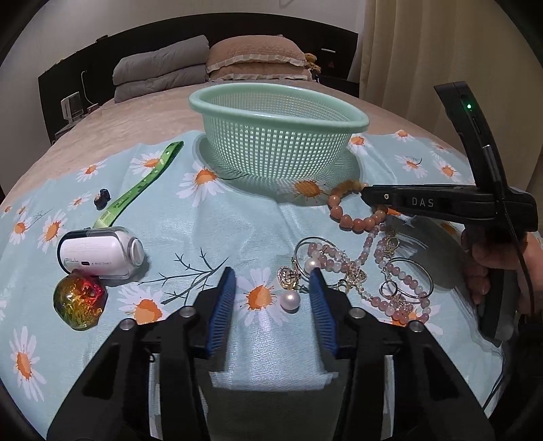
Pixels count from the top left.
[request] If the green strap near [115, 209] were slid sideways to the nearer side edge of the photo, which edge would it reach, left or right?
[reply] Left.
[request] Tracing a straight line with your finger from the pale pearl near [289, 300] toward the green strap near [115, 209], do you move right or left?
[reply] Left.
